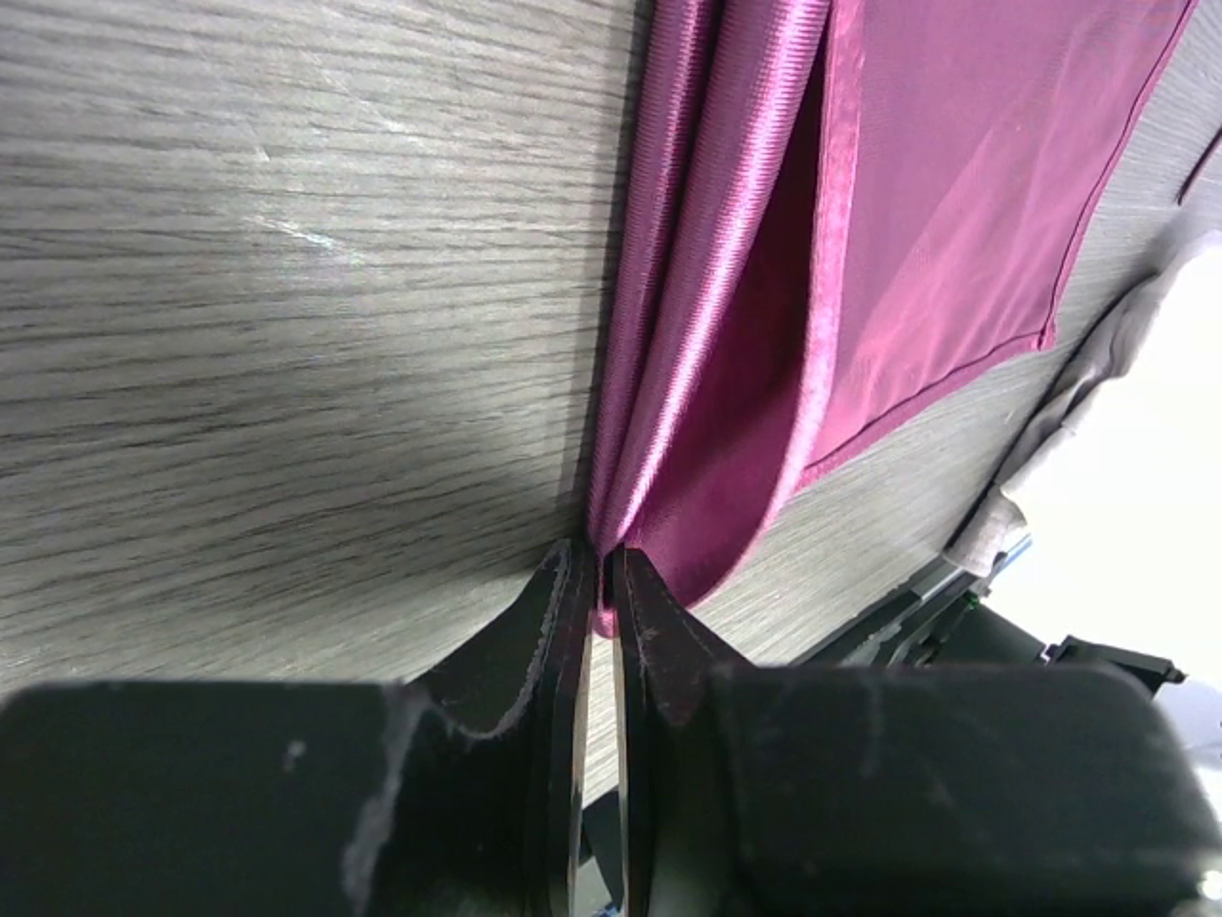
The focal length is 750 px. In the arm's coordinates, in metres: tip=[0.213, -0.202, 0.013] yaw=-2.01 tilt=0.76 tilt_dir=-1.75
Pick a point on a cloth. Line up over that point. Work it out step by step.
Cloth: pixel (917, 191)
Where the gripper would land: (577, 539)
Error right in the picture ≈ 0.105 m
Error up in the picture ≈ 0.047 m
Picture right, in the arm's axes = (cos(yaw), sin(yaw)) = (cos(-2.01), sin(-2.01)) = (-0.425, -0.905)
Picture up, in the arm's axes = (-sin(yaw), cos(yaw)) = (0.905, -0.425)
Move = error right × picture right + error up × picture up = 0.105 × (-0.425, -0.905) + 0.047 × (0.905, -0.425) = (-0.002, -0.115) m
New position = tip + move = (0.213, -0.202) + (-0.002, -0.115) = (0.211, -0.317) m
Length of the move = √((-0.002)² + (-0.115)²) = 0.115 m
Lined up already (within 0.02 m)? 0.115 ≥ 0.02, so no
